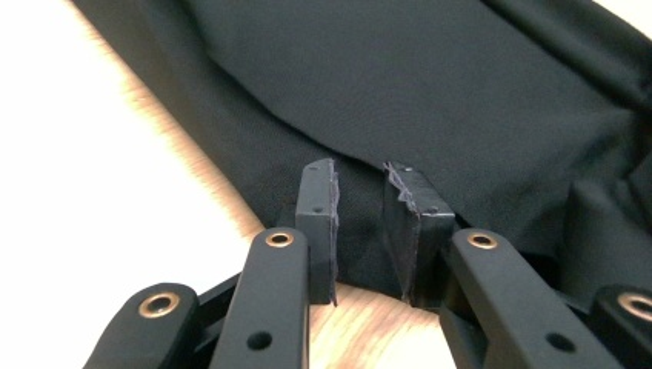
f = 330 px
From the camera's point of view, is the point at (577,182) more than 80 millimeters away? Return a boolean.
true
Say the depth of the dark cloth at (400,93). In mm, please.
175 millimeters, roughly.
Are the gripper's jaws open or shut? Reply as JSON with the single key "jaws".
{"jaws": "open"}
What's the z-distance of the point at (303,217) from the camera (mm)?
About 78 millimeters from the camera.
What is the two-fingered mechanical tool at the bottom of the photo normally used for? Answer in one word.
Gripping
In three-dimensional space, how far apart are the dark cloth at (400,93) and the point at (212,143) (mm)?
approx 100 millimeters
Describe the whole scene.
A black gripper with two fingers reaches in from the bottom of the photo towards a dark cloth. The cloth lies on a light wood-grain surface, with some folds and creases in it. Bright light washes out the surface on the left.
